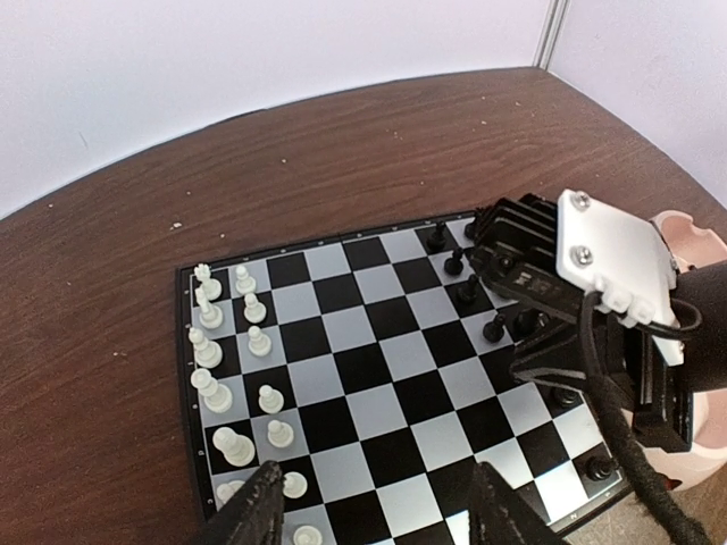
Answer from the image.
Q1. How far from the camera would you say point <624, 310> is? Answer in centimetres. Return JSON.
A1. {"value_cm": 10.5}

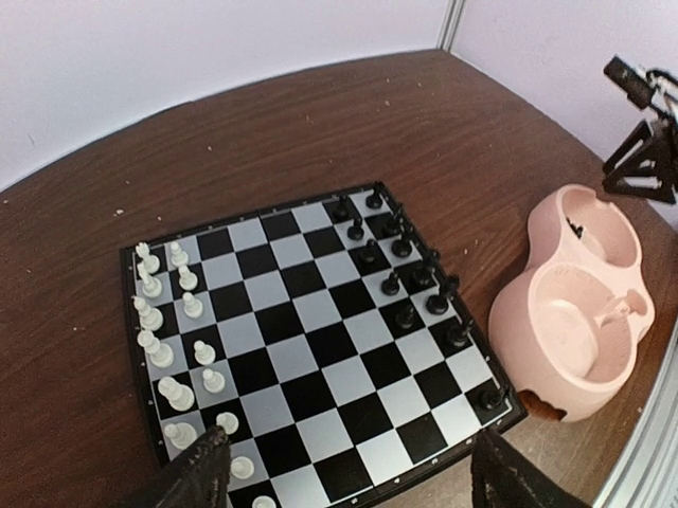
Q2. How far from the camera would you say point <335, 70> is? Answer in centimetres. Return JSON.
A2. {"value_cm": 57.2}

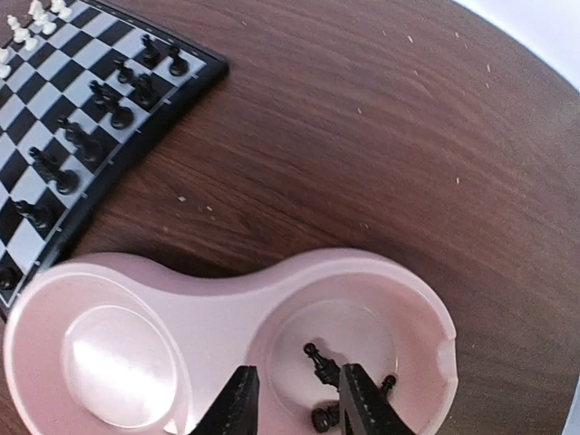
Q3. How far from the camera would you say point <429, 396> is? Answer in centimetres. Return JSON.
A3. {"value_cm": 16.0}

